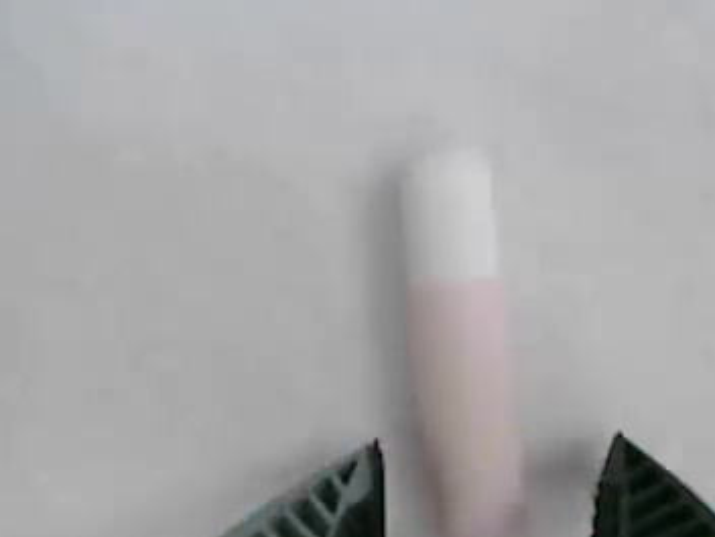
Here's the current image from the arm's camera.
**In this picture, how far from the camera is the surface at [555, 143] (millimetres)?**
132

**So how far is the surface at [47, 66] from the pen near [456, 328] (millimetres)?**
68

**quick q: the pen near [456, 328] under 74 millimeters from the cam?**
no

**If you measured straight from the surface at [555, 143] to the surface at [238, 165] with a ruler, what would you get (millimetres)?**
46

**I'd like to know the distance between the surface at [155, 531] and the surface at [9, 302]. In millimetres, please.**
41

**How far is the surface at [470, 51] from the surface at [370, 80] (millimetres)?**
15

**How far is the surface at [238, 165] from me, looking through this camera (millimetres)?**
134

